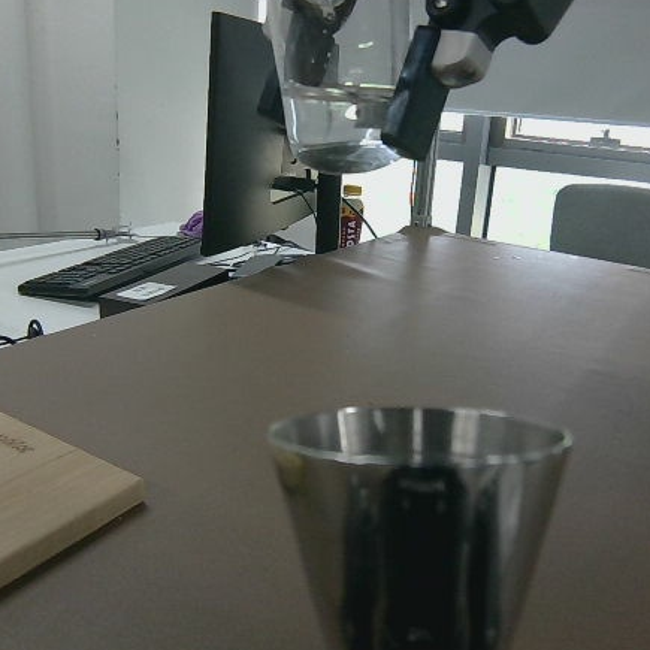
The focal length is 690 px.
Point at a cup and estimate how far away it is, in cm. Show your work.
Location: (422, 507)
Edges: (296, 534), (543, 534)
Span in pixels = 543 - 296 = 247 px
True span ≈ 5.1 cm
Depth = focal length * true span / span in pixels = 690 * 5.1 / 247 = 14.2 cm
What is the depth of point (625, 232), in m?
2.145
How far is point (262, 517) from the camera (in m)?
0.450
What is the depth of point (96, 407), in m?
0.580
